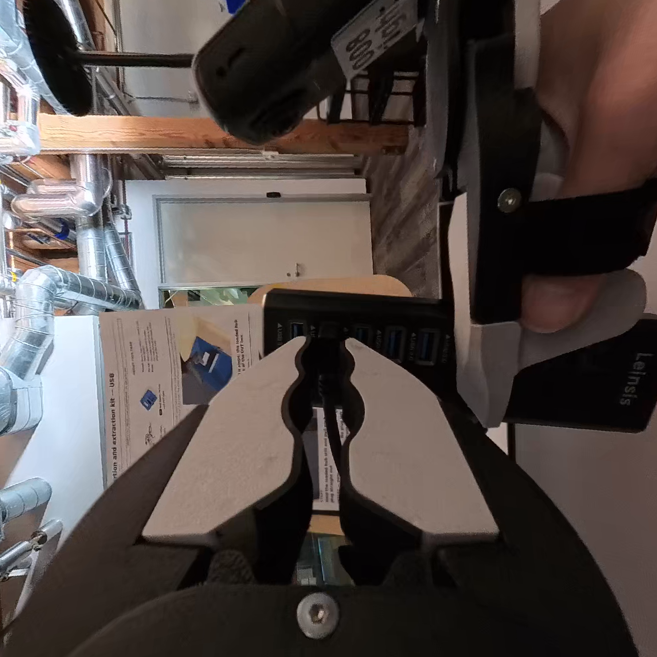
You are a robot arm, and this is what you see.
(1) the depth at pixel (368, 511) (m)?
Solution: approximately 0.06 meters
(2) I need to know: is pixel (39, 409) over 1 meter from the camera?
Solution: yes
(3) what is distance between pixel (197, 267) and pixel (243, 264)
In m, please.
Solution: approximately 0.50 meters
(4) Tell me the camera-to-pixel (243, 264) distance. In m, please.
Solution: approximately 4.15 meters
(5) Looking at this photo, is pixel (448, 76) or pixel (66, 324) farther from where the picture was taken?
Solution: pixel (66, 324)
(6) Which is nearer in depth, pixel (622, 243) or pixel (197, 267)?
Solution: pixel (622, 243)
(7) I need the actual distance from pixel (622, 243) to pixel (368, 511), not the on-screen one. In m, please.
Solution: approximately 0.10 meters
